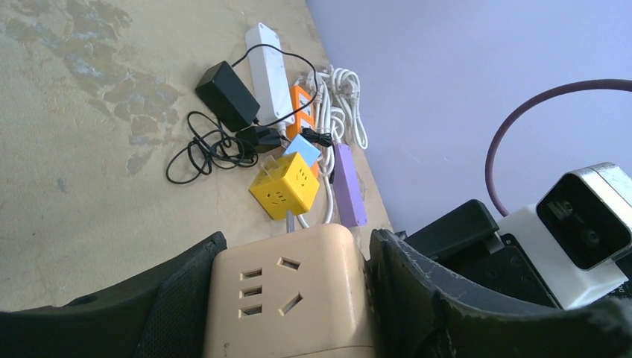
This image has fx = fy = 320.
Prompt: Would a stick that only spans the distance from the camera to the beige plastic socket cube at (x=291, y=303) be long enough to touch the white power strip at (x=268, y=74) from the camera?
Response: no

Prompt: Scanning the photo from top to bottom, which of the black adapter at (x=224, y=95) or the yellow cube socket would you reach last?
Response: the yellow cube socket

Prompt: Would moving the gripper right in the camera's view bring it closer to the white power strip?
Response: no

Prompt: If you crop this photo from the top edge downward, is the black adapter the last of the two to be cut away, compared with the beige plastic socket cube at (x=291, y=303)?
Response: no

